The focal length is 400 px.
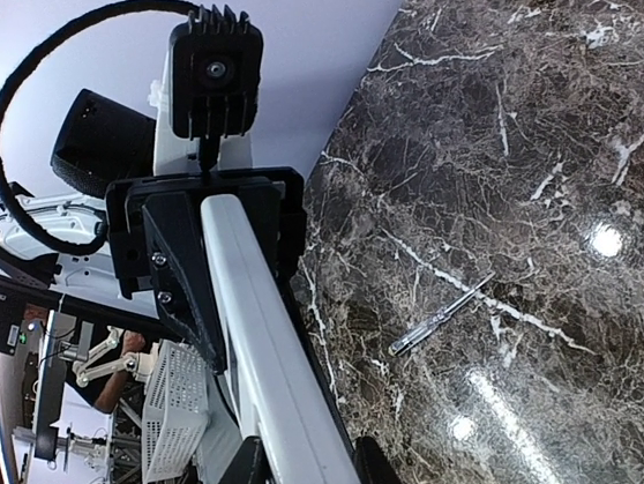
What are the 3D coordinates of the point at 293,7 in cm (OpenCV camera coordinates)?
(-4.4, -38.7, 57.6)

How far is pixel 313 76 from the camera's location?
644mm

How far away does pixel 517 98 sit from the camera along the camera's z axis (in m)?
0.322

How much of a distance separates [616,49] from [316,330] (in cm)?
46.2

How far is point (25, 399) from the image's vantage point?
4405mm

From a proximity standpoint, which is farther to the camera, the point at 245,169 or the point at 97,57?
the point at 97,57

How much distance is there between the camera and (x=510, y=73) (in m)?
0.336

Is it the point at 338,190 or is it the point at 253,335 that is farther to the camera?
the point at 338,190

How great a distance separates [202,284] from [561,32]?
1.211 feet

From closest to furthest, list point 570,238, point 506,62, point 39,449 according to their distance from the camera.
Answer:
point 570,238 → point 506,62 → point 39,449

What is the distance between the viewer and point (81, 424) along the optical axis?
2.906m

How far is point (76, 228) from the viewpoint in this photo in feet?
1.033

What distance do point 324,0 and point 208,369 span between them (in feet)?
2.606

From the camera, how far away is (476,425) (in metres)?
0.268

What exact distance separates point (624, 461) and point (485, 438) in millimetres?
112

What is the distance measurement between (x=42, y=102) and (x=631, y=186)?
0.764 metres

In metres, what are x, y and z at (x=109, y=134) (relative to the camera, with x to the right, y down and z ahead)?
(-0.128, -0.066, 0.210)

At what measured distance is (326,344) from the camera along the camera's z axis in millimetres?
485

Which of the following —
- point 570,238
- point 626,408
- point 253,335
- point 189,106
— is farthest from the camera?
point 570,238

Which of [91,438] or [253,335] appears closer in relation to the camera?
[253,335]

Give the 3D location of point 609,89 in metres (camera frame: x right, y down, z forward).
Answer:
(0.224, -0.119, 0.237)

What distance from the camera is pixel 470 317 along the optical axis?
310 millimetres

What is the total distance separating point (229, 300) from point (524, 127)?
1.018 ft
